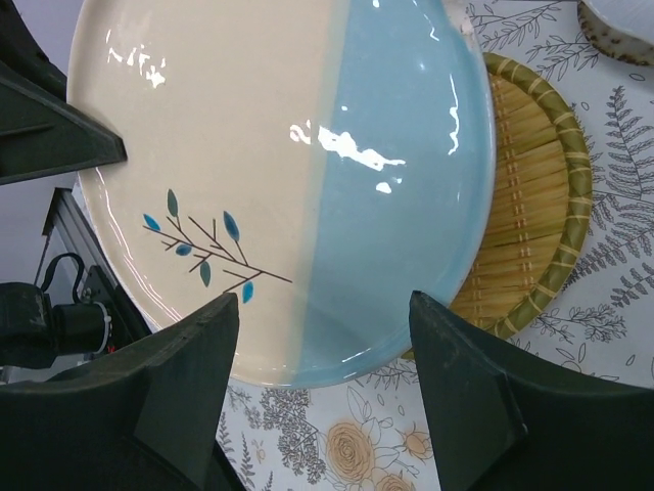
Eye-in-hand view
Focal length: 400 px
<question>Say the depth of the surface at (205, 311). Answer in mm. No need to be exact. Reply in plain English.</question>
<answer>Maybe 121 mm.</answer>
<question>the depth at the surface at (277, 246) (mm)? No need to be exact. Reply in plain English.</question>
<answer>Somewhere near 179 mm.</answer>
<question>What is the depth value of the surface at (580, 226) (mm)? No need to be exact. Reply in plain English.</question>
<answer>Close to 177 mm.</answer>
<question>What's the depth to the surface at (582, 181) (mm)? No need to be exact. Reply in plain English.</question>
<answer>Approximately 178 mm.</answer>
